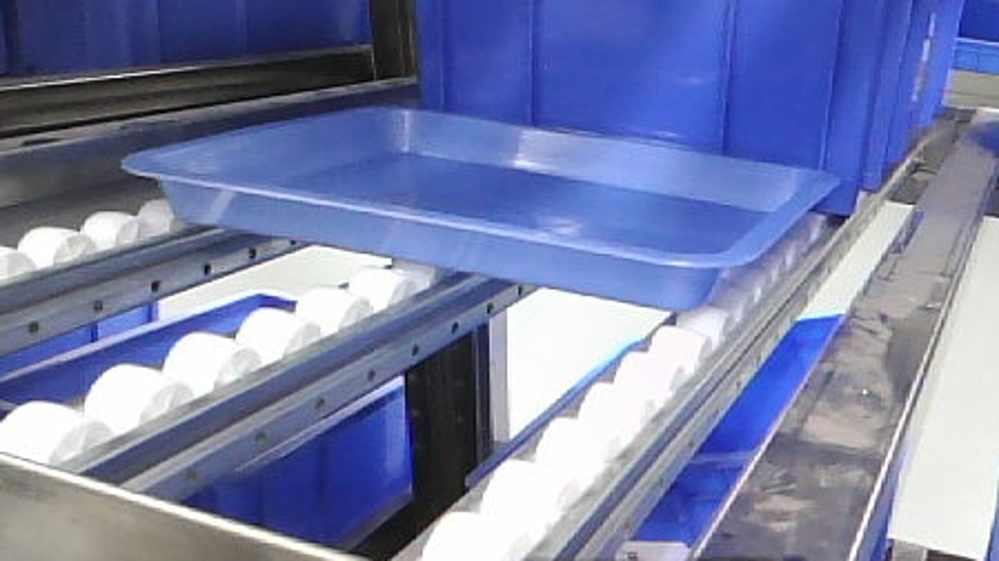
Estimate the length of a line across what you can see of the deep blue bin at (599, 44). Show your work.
True size ≈ 31.9 cm
Edge pixels: (418, 28), (888, 71)
Size in the image = sqrt((888 - 418)^2 + (71 - 28)^2) = 472 px
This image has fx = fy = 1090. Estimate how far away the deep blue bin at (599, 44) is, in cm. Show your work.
Distance = focal length * true size / size in the image = 1090 * 31.9 / 472 = 73.7 cm
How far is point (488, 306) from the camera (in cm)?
56.0
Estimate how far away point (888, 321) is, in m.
0.467
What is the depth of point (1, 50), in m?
0.819
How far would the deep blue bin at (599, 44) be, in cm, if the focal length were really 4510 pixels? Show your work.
Distance = focal length * true size / size in the image = 4510 * 31.9 / 472 = 304.8 cm
